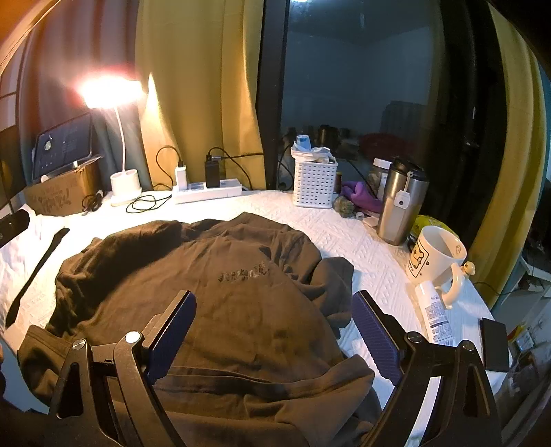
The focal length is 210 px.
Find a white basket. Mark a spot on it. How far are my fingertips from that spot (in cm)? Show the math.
Where the fingertips would meet: at (275, 292), depth ≈ 12.9 cm
White basket: at (314, 179), depth ≈ 47.3 cm
Forward = object depth - fingertip depth = 47.3 - 12.9 = 34.4 cm
Right of the fingertips ≈ 9.4 cm
Down from the fingertips ≈ -16.4 cm
Total distance = sqrt(forward^2 + right^2 + down^2) = sqrt(34.4^2 + 9.4^2 + (-16.4)^2) = 39.3 cm
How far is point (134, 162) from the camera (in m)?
0.51
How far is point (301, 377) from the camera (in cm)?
18.6
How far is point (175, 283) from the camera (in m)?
0.29
